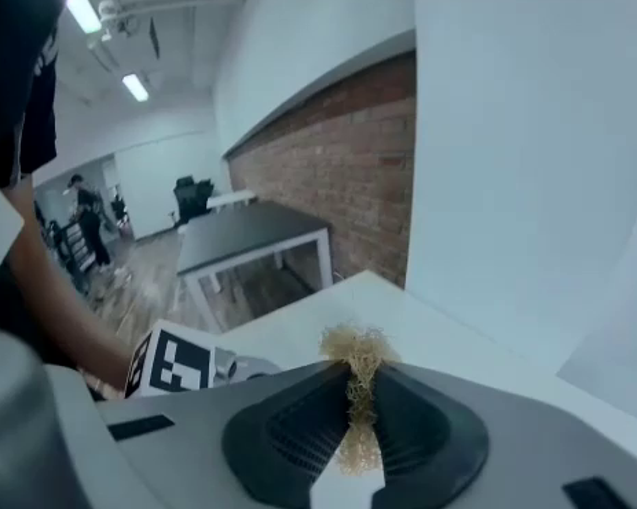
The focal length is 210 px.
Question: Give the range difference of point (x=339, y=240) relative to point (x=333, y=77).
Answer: ~49.8 centimetres

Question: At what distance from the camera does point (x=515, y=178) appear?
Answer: ~21.2 centimetres

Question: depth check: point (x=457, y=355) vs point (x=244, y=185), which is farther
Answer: Point (x=244, y=185)

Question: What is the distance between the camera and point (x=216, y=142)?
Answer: ~381.0 centimetres

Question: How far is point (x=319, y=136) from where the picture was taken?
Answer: ~96.4 centimetres

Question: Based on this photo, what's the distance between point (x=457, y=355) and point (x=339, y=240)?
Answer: ~86.9 centimetres

